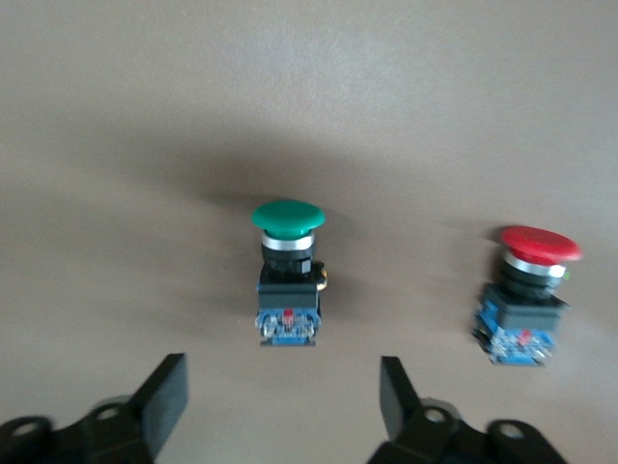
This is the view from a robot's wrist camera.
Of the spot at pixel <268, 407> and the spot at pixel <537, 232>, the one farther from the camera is the spot at pixel <268, 407>.
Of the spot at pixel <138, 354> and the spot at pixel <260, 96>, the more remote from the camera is the spot at pixel <138, 354>.
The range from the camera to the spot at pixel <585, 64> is 197 mm.
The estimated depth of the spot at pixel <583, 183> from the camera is 216 mm.
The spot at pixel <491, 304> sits 224 mm from the camera.
